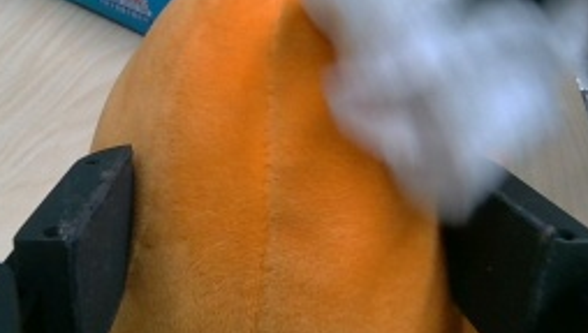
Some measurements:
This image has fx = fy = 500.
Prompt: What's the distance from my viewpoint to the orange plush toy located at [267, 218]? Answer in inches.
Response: It's roughly 3.0 in from the lens.

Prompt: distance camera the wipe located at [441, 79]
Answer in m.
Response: Estimated at 0.071 m.

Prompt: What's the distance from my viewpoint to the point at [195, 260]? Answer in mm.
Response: It's 76 mm away.

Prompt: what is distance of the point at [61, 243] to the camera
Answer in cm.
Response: Estimated at 6.1 cm.

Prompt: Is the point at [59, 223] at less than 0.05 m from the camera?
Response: no

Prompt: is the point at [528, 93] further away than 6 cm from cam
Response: yes

